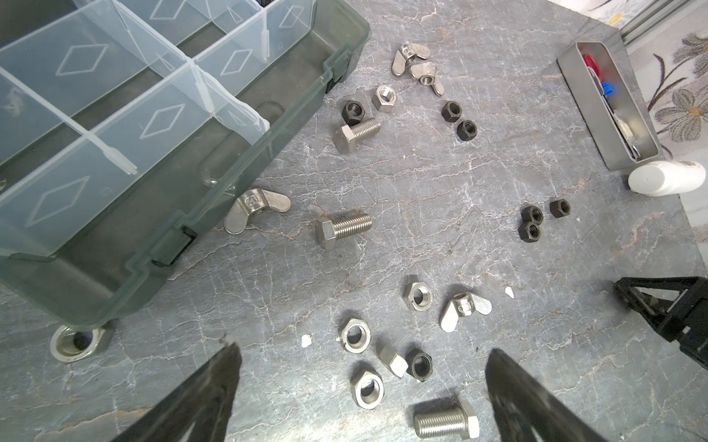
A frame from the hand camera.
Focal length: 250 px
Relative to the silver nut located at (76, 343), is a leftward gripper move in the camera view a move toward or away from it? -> toward
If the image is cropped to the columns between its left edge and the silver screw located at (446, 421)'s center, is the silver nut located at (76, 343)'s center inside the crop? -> yes
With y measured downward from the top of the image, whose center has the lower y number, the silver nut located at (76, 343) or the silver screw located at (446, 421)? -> the silver nut
